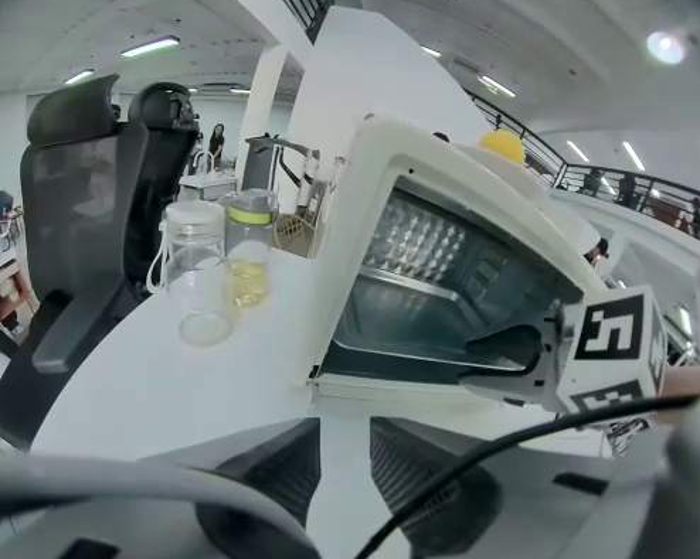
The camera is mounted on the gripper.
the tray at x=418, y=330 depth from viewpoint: 305 millimetres
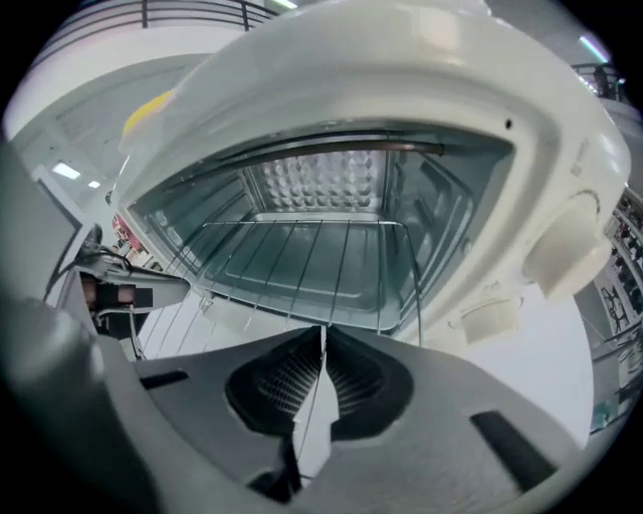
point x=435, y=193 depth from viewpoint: 82 millimetres
